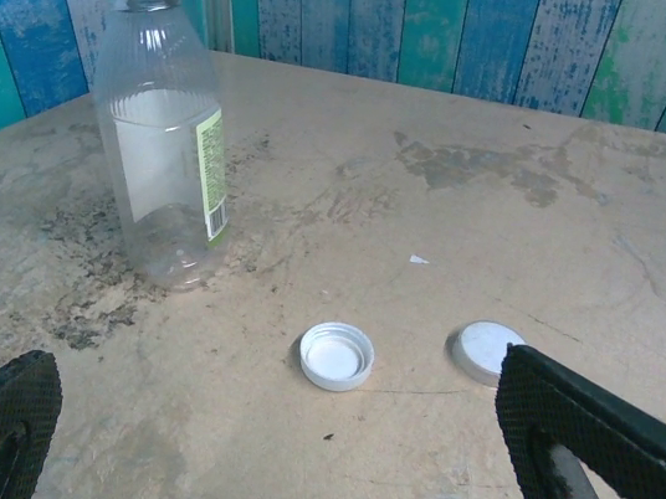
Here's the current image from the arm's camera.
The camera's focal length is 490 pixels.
### If a cursor that belongs on the uncapped green-label bottle at (167, 121) sat on the upturned cap at (337, 355) instead, which way would it be off, left or right?
right

### Using column numbers that increase to the right, is the column of the uncapped green-label bottle at (167, 121) the smaller number compared with the upturned cap at (337, 355)?
yes

### Viewed upside down, would the uncapped green-label bottle at (167, 121) look higher in the photo than the upturned cap at (337, 355)?
no

